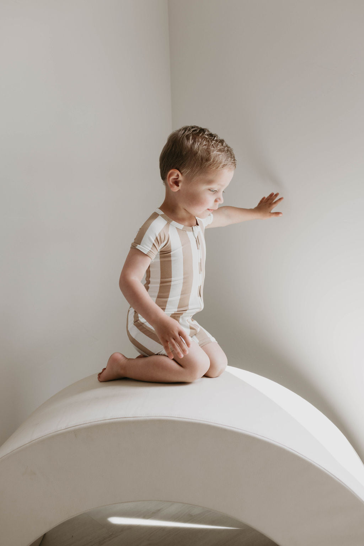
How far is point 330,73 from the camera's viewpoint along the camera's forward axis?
50.3 inches

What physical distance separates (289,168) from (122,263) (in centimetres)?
74

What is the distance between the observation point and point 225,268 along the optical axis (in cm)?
177

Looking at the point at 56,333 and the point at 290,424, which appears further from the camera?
the point at 56,333

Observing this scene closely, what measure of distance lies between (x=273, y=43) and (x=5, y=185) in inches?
37.1

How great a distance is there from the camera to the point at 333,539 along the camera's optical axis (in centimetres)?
100

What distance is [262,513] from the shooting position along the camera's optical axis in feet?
3.31

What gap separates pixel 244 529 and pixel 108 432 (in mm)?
561

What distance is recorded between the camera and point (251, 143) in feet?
5.08

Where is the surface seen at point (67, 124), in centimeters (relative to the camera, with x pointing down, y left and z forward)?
(-50, 39, 152)

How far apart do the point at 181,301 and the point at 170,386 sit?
273mm

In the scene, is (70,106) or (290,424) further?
(70,106)

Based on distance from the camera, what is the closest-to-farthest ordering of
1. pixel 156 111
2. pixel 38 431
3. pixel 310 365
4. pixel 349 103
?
pixel 38 431 → pixel 349 103 → pixel 310 365 → pixel 156 111

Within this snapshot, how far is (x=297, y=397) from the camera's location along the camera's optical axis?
1296mm

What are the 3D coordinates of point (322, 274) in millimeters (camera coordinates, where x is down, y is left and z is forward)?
(6, -436, 1396)

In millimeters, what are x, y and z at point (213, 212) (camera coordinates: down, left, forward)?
(-193, -102, 1445)

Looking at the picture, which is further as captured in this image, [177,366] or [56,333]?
[56,333]

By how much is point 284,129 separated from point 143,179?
24.5 inches

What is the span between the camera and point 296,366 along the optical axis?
60.2 inches

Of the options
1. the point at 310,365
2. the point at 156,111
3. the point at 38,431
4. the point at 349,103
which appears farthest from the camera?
the point at 156,111

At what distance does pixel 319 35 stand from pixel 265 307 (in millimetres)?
872

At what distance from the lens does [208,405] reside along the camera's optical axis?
1052 mm

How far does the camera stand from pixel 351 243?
1305 mm
